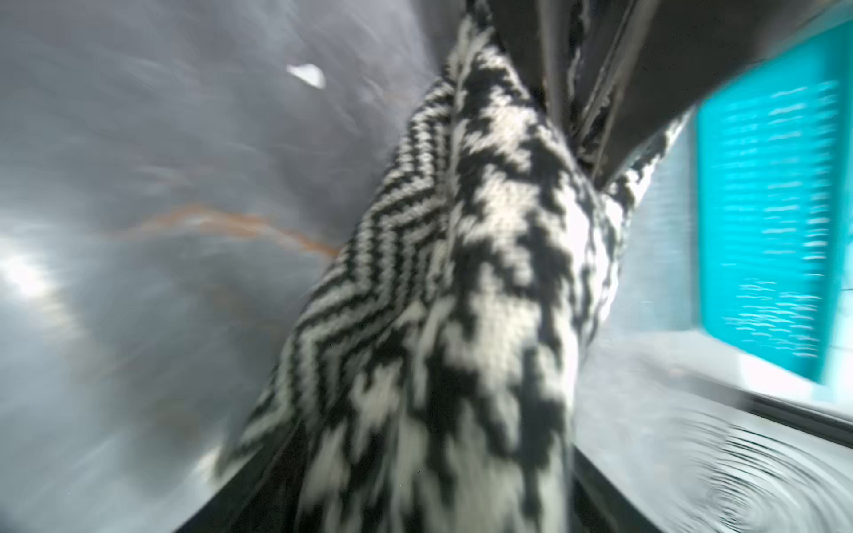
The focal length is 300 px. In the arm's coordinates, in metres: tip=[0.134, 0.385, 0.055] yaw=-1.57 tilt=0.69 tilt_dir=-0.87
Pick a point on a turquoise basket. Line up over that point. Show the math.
Turquoise basket: pixel (762, 207)
Spot straight below the gripper: (364, 381)
Gap right in the picture ≈ 0.421 m
Gap up in the picture ≈ 0.102 m
Picture right, in the arm's axes = (cos(yaw), sin(yaw)) = (cos(-1.57), sin(-1.57)) = (0.001, -1.000)
Picture up, in the arm's axes = (-sin(yaw), cos(yaw)) = (1.000, 0.001)
Move = gap right × picture right + gap up × picture up = 0.421 × (0.001, -1.000) + 0.102 × (1.000, 0.001) = (0.102, -0.421) m
Target = tip + move = (0.134, 0.385) + (0.102, -0.421) = (0.236, -0.036) m
Length of the move = √(0.102² + (-0.421)²) = 0.433 m
Lined up already (within 0.02 m)? 0.433 ≥ 0.02, so no
